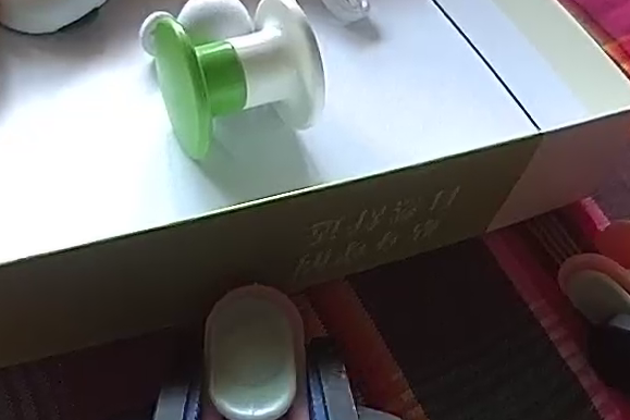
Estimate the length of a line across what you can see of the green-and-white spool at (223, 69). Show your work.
True span ≈ 3.7 cm
Endpoints: (160, 91), (316, 39)
Span in pixels = sqrt((316 - 160)^2 + (91 - 39)^2) = 164 px
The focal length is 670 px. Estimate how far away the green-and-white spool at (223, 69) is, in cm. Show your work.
Distance from the camera = focal length * true span / span in pixels = 670 * 3.7 / 164 = 15.1 cm
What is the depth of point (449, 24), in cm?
20.4
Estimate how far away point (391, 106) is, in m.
0.18
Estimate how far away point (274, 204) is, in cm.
11.0
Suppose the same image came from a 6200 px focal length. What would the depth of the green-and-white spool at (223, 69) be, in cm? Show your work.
Distance from the camera = focal length * true span / span in pixels = 6200 * 3.7 / 164 = 139.9 cm
